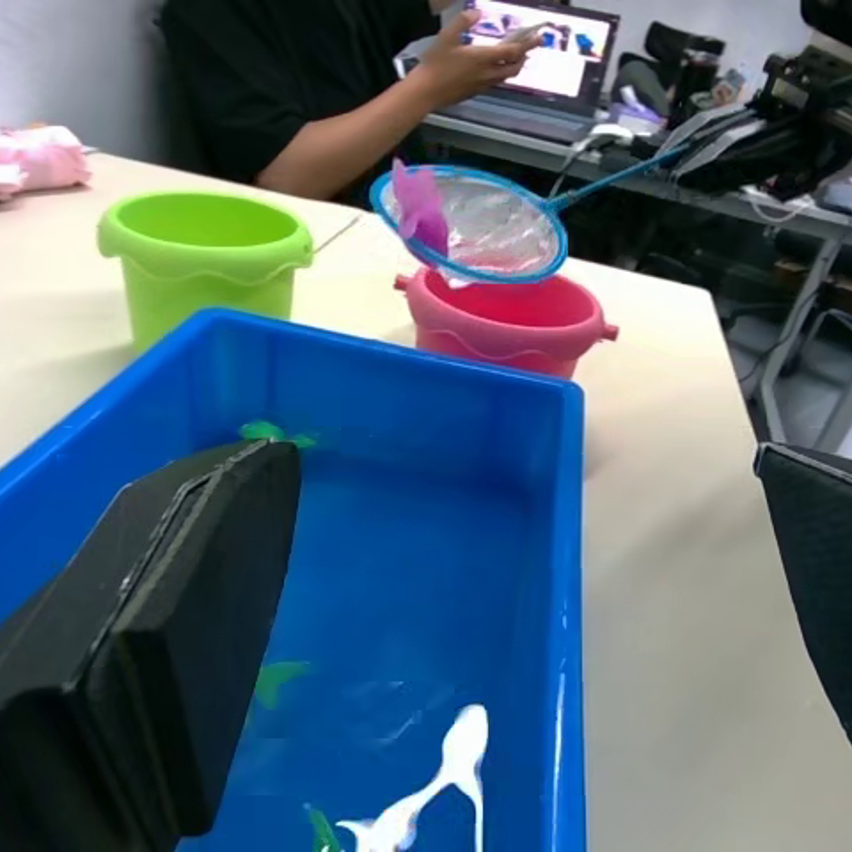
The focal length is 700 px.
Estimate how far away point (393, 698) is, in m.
0.253
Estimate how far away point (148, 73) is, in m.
0.901
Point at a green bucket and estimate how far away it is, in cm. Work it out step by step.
Position in the image: (194, 249)
Opposite edges: (125, 276), (309, 236)
Size in the image = √((309 − 125)² + (276 − 236)²) = 188 px
Physical size ≈ 10.4 cm
Depth = focal length × physical size / size in the image = 700 × 10.4 / 188 = 38.7 cm
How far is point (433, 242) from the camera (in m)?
0.358
